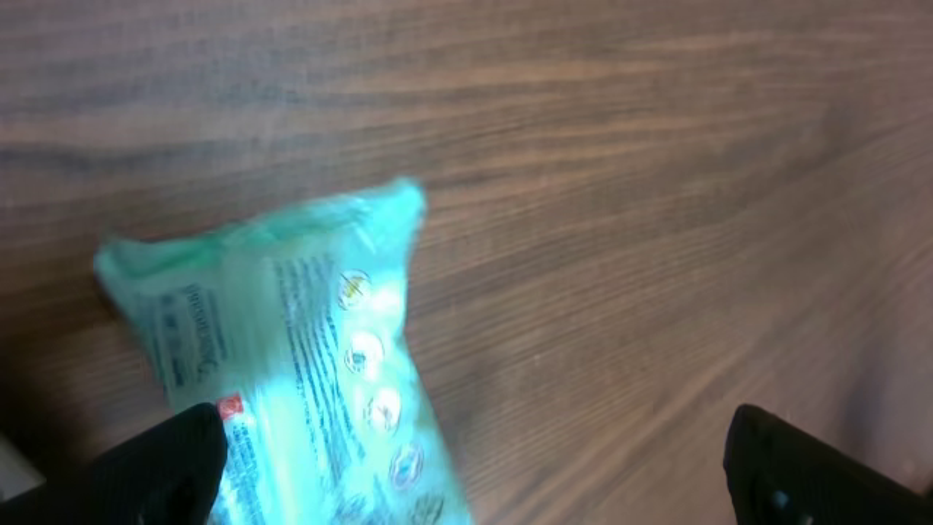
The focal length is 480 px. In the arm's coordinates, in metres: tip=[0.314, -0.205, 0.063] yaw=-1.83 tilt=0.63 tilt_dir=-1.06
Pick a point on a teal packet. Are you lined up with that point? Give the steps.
Teal packet: at (260, 304)
Spot straight below the gripper: (389, 376)
Error right in the picture ≈ -0.035 m
Error up in the picture ≈ 0.023 m
Picture right, in the arm's axes = (cos(yaw), sin(yaw)) = (cos(-1.83), sin(-1.83)) = (-0.256, -0.967)
Picture up, in the arm's axes = (-sin(yaw), cos(yaw)) = (0.967, -0.256)
Move = error right · picture right + error up · picture up = -0.035 · (-0.256, -0.967) + 0.023 · (0.967, -0.256) = (0.031, 0.028) m
Target = tip + move = (0.314, -0.205) + (0.031, 0.028) = (0.345, -0.177) m
Length of the move = √(0.031² + 0.028²) = 0.042 m
Lined up (within 0.02 m)? 0.042 ≥ 0.02, so no
